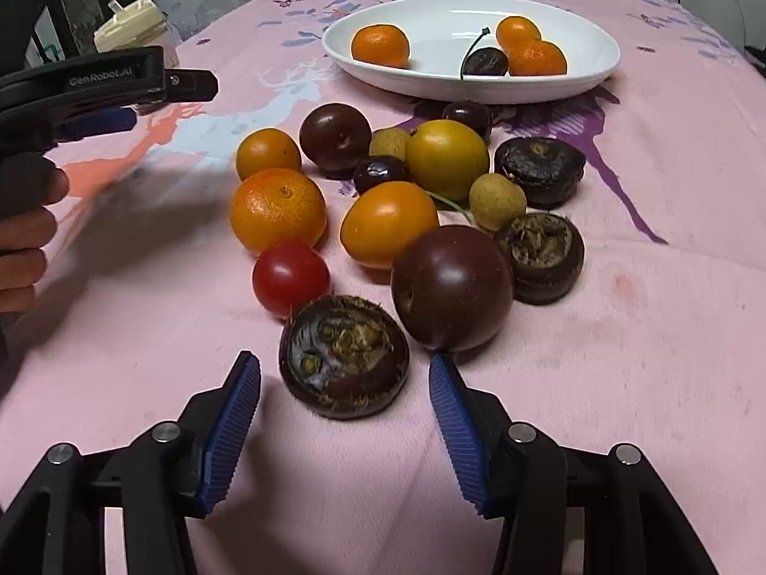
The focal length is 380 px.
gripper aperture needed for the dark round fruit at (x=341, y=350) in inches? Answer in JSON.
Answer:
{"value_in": 1.6}
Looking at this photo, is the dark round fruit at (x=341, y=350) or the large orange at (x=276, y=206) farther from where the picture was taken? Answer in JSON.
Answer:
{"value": "large orange"}
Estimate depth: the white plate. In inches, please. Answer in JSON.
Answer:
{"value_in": 13.1}
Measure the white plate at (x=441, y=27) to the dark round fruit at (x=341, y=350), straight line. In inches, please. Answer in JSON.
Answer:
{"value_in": 14.3}
